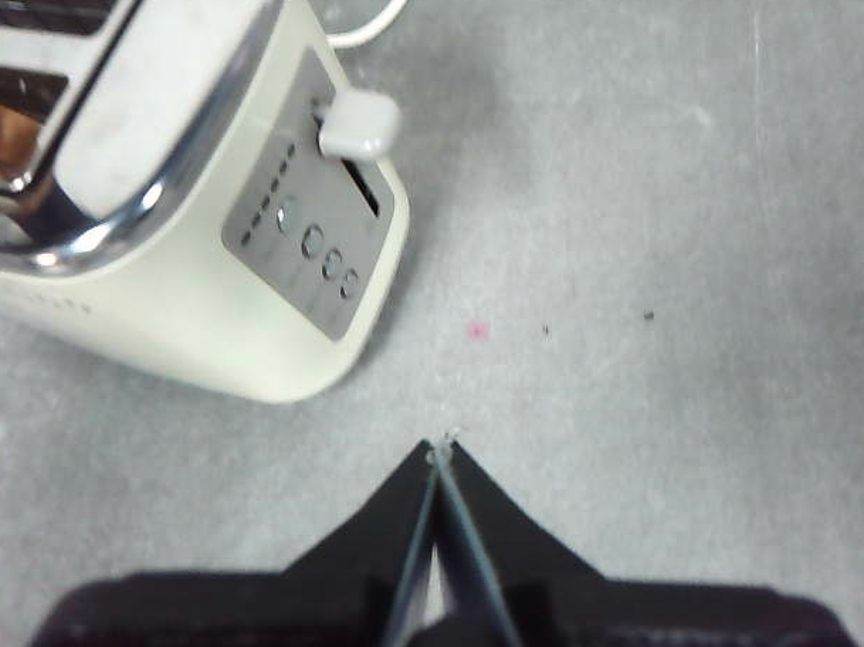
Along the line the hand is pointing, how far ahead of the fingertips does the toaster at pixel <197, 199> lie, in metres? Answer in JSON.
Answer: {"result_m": 0.088}
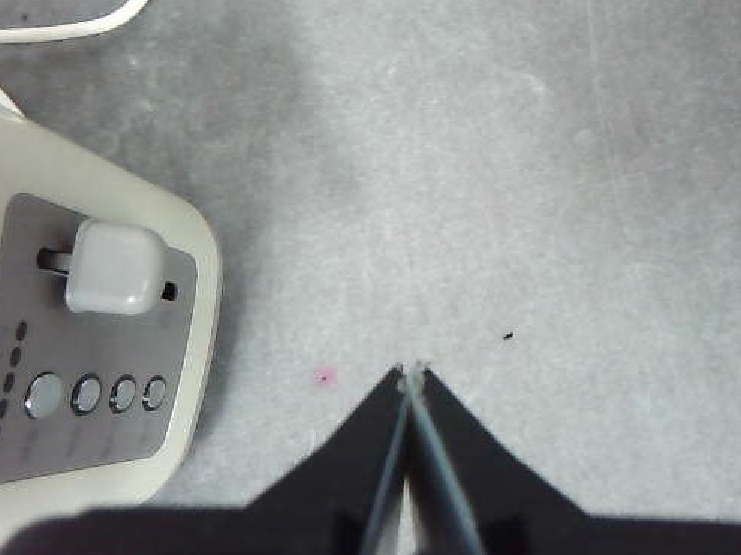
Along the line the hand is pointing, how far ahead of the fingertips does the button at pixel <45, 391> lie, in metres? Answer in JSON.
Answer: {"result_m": 0.063}
